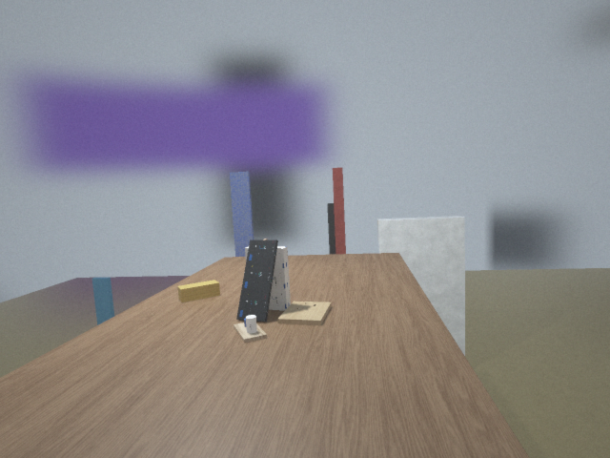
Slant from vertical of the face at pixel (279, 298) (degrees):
0 deg
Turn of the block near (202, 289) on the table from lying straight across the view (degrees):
30 deg
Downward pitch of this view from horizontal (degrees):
6 deg
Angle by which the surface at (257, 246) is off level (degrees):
62 deg
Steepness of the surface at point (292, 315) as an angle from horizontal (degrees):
2 deg
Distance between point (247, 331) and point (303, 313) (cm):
18.2 centimetres
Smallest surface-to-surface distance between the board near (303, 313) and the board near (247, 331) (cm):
5.8 centimetres
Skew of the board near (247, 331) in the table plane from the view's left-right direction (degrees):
66 deg
